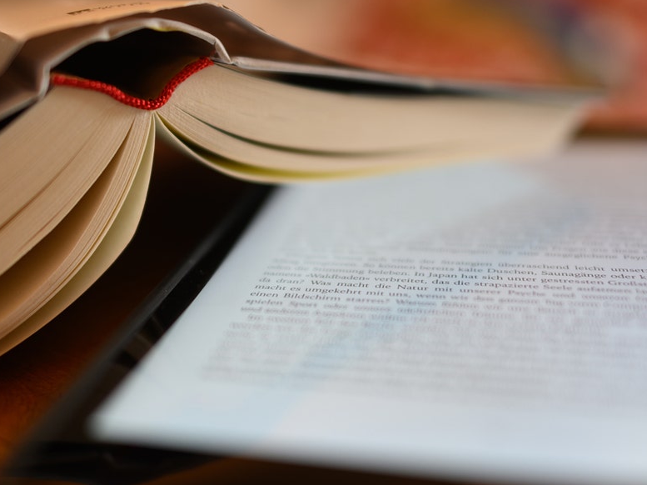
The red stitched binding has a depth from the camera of 14.2 cm.
